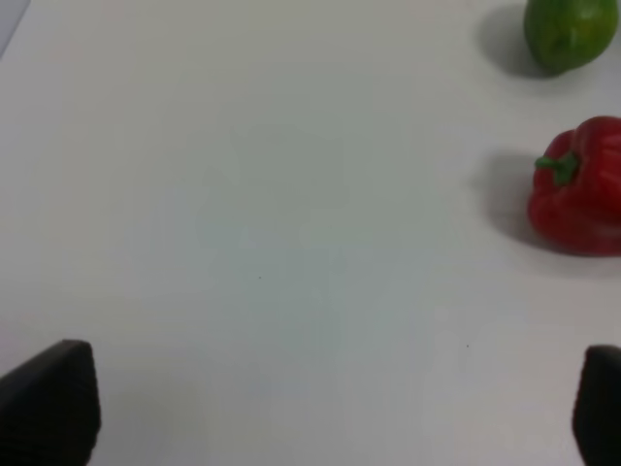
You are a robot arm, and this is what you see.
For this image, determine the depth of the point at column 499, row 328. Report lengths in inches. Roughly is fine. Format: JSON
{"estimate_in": 15}
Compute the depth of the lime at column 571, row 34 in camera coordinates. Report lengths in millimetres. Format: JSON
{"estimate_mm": 418}
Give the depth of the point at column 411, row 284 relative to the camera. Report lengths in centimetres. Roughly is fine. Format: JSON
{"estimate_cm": 40}
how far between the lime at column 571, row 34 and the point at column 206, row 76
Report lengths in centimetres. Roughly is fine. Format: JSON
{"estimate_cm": 28}
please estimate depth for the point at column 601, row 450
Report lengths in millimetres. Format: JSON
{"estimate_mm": 114}
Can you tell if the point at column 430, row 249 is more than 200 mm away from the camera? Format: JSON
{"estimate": true}
